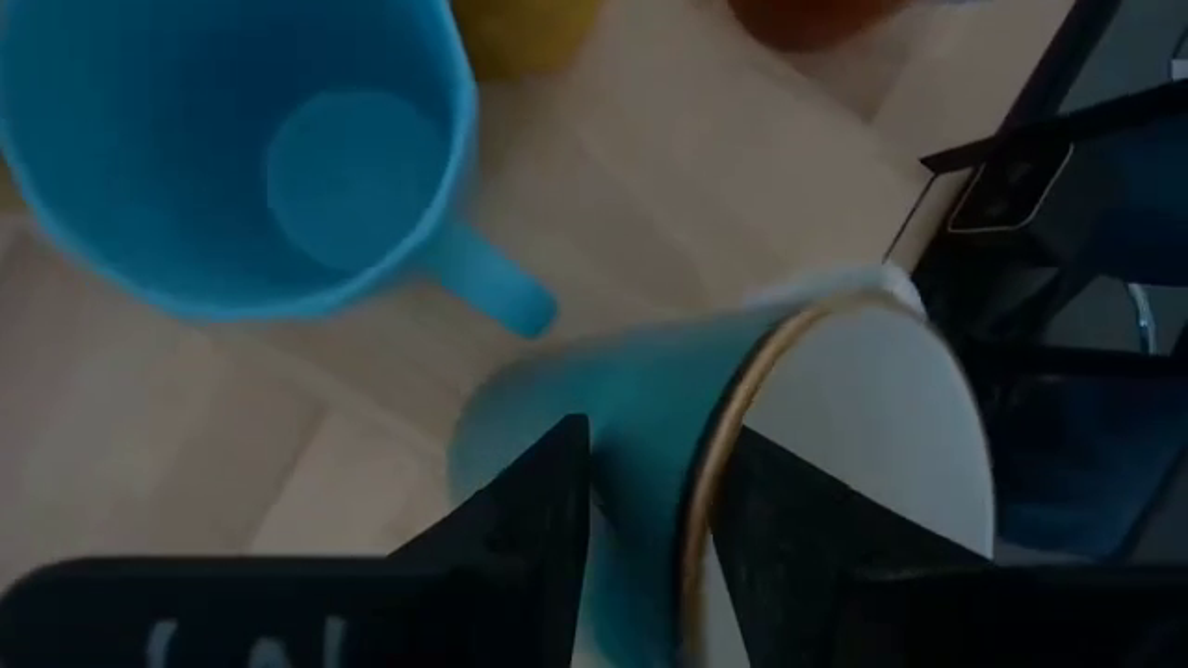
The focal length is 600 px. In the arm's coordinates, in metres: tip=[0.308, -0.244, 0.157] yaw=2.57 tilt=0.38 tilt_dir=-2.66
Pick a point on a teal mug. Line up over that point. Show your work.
Teal mug: pixel (641, 431)
Spot straight below the gripper: (654, 445)
Gap right in the picture ≈ -0.007 m
Gap up in the picture ≈ 0.005 m
Picture right, in the arm's axes = (cos(yaw), sin(yaw)) = (cos(2.57), sin(2.57)) = (-0.841, 0.541)
Picture up, in the arm's axes = (-sin(yaw), cos(yaw)) = (-0.541, -0.841)
Move = gap right × picture right + gap up × picture up = -0.007 × (-0.841, 0.541) + 0.005 × (-0.541, -0.841) = (0.003, -0.008) m
Target = tip + move = (0.308, -0.244) + (0.003, -0.008) = (0.311, -0.252) m
Distance to move = √(0.003² + (-0.008)²) = 0.009 m
Lined up already (within 0.02 m)? 0.009 < 0.02, so yes
